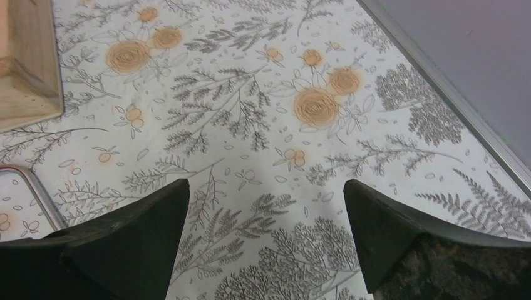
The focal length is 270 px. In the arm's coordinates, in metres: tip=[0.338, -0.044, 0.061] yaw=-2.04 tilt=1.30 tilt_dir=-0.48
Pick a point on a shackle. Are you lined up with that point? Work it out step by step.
Shackle: at (32, 187)
Going straight down, the gripper lands at: (264, 209)
Gap right in the picture ~ -0.173 m
Gap up in the picture ~ 0.014 m
Picture right, in the arm's axes = (cos(yaw), sin(yaw)) = (cos(-2.04), sin(-2.04)) = (-0.452, -0.892)
Picture up, in the arm's axes = (-sin(yaw), cos(yaw)) = (0.892, -0.452)
Move = gap right * picture right + gap up * picture up = -0.173 * (-0.452, -0.892) + 0.014 * (0.892, -0.452) = (0.091, 0.148) m
Goal = tip + move = (0.338, -0.044) + (0.091, 0.148) = (0.429, 0.104) m
Length of the move = sqrt(0.091**2 + 0.148**2) = 0.174 m
Lined up (within 0.02 m)? 0.174 >= 0.02, so no
